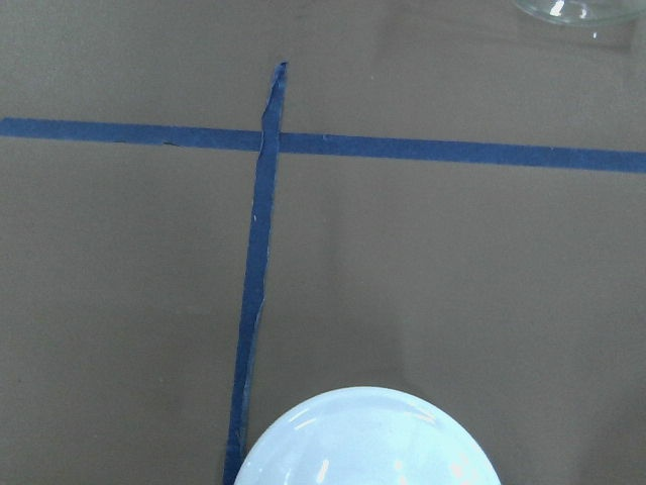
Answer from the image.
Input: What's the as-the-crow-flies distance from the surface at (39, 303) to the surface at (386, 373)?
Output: 6.2 in
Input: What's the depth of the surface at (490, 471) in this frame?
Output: 7.4 in
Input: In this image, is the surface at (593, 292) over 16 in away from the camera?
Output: No
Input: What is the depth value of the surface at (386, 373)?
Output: 7.8 in
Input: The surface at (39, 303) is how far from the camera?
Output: 8.3 in
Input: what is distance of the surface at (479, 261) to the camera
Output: 8.0 in
